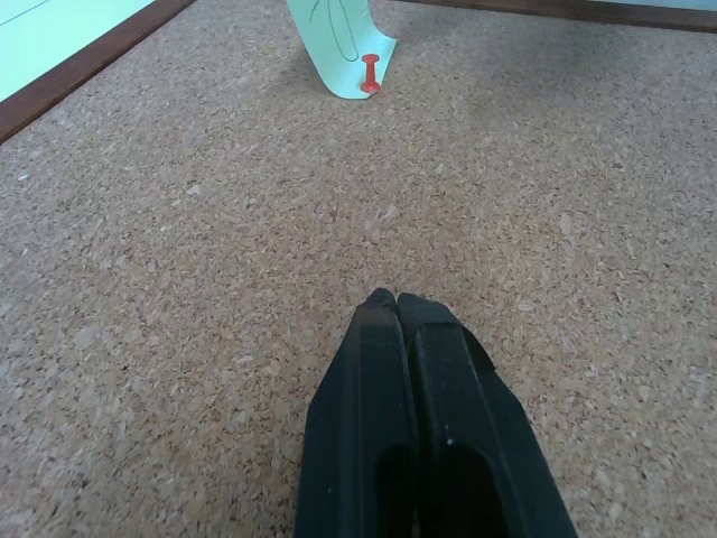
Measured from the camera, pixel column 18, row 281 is 11.9 centimeters away.
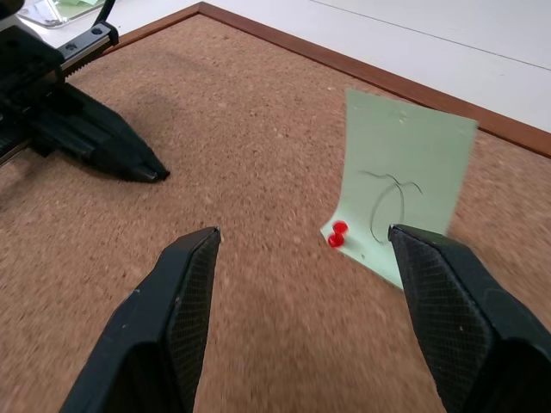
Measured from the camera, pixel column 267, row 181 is 18.4 centimeters away.
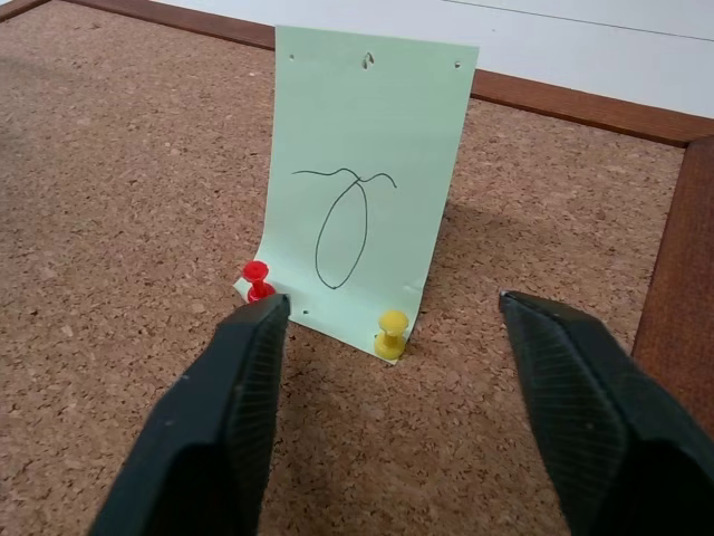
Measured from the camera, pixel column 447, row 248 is 12.9 centimeters away.
